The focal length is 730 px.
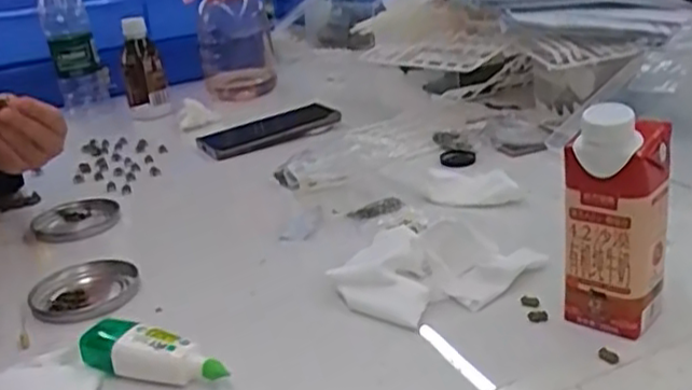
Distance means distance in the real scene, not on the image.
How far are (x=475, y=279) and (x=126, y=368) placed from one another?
0.234 meters

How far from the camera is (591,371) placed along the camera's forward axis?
410 millimetres

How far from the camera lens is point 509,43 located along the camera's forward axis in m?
0.818

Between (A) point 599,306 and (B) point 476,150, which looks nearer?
(A) point 599,306

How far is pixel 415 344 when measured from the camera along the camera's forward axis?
0.444 metres

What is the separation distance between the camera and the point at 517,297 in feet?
1.591

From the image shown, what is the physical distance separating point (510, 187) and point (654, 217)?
0.227 m

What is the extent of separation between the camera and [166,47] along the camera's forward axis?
4.378 ft

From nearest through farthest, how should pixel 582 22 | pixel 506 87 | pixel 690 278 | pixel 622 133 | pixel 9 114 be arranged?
1. pixel 622 133
2. pixel 690 278
3. pixel 9 114
4. pixel 582 22
5. pixel 506 87

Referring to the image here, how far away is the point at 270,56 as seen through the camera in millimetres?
1298

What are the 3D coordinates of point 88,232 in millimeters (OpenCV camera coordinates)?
(-239, 35, 678)

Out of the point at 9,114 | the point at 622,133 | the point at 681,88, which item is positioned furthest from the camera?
the point at 681,88

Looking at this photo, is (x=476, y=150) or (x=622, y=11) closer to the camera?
(x=476, y=150)

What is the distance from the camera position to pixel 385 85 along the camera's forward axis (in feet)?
3.888

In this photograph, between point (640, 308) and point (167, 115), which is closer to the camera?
point (640, 308)

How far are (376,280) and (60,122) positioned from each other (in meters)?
0.327

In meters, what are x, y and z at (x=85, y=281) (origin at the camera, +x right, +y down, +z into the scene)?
(-0.205, 0.068, 0.574)

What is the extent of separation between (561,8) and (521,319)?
1.620 feet

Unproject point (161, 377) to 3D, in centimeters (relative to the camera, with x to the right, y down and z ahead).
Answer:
(-11.0, 10.8, 43.3)

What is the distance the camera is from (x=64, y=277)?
571 millimetres

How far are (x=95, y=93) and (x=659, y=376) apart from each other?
0.980 meters

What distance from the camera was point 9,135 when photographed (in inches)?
25.38

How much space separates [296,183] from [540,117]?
0.282 metres
